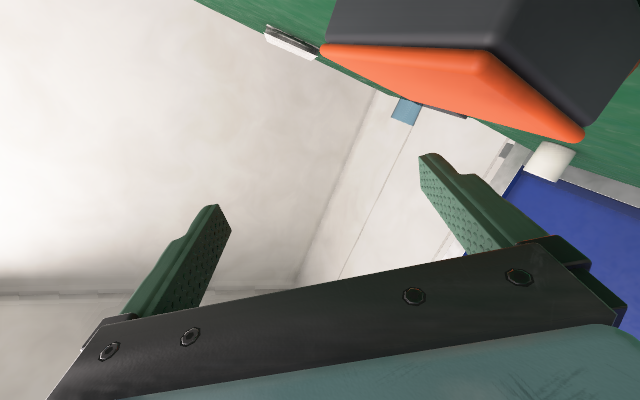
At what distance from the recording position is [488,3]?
0.108 m

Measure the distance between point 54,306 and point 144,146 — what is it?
144.9 cm

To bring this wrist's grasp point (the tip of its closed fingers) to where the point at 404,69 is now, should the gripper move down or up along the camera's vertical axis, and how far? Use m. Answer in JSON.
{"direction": "up", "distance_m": 0.072}

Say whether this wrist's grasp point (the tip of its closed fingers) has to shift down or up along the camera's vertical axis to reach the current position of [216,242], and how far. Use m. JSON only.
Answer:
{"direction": "down", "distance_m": 0.024}

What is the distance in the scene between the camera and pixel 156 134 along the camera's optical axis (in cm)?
196.9

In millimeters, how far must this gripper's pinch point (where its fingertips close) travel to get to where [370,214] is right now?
2246

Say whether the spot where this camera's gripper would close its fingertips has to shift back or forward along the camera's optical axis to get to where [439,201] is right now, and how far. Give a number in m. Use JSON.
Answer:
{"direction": "back", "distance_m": 0.029}

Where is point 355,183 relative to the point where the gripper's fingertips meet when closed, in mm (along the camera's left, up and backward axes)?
(-336, 153, -2436)

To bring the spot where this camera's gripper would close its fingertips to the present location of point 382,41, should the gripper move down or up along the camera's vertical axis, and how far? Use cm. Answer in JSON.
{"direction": "up", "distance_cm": 9.2}

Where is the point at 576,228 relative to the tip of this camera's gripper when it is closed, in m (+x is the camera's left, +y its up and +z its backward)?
(-0.860, -0.098, -0.767)

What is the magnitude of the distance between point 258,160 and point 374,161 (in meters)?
1.011

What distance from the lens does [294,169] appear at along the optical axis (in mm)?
2564

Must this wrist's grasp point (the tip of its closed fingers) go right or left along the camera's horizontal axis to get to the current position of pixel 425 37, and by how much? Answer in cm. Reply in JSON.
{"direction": "right", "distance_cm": 5.2}

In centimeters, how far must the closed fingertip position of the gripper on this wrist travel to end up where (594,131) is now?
46.7

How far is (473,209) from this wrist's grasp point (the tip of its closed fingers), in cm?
7.9

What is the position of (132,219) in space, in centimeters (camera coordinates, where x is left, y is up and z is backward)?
(148.7, -15.5, -217.6)

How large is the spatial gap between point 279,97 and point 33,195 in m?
1.818

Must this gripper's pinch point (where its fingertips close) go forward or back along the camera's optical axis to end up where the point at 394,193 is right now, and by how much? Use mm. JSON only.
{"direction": "forward", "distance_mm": 2004}

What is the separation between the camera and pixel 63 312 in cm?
210.4

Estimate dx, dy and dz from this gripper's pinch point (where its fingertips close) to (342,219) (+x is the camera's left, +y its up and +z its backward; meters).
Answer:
(-0.220, -0.193, -2.525)
